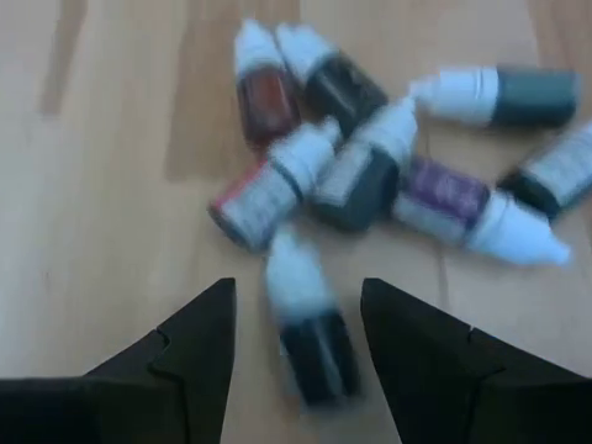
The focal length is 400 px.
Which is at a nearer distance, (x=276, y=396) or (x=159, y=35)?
(x=276, y=396)

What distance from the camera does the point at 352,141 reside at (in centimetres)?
12.4

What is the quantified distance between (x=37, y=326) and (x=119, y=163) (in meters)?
0.059

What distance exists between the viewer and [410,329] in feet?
0.263

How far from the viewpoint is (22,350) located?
113 mm

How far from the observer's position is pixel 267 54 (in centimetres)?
13.3

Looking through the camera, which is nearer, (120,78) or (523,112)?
(523,112)

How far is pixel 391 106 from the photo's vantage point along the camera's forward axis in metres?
0.127

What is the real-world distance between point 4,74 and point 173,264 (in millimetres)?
109

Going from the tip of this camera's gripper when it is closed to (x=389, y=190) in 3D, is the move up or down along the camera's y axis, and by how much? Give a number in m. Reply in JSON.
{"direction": "up", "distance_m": 0.028}

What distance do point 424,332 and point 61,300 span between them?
0.106 metres

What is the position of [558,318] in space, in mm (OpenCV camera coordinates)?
(74, 27, 119)

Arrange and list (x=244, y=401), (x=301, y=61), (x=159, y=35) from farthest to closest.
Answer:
(x=159, y=35), (x=301, y=61), (x=244, y=401)

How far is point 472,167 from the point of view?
0.442 feet

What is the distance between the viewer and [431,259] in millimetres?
124

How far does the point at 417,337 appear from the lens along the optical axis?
0.078 metres

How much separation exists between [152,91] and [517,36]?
0.137 m

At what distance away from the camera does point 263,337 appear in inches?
4.55

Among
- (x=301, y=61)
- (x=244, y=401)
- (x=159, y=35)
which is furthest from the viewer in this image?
(x=159, y=35)

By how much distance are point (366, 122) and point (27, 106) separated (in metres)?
0.125

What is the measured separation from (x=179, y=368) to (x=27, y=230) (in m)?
0.100

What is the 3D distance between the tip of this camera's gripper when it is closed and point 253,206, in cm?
2.7

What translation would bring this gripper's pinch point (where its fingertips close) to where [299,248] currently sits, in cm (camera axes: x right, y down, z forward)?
(0.0, -1.2, 0.1)

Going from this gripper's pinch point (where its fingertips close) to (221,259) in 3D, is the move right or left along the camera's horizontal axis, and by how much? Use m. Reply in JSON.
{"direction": "left", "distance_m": 0.024}

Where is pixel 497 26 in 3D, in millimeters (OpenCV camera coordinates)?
(75, -74, 157)

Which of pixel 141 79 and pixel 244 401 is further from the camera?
pixel 141 79

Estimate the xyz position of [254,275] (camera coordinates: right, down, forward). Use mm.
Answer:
(-13, 16, 122)
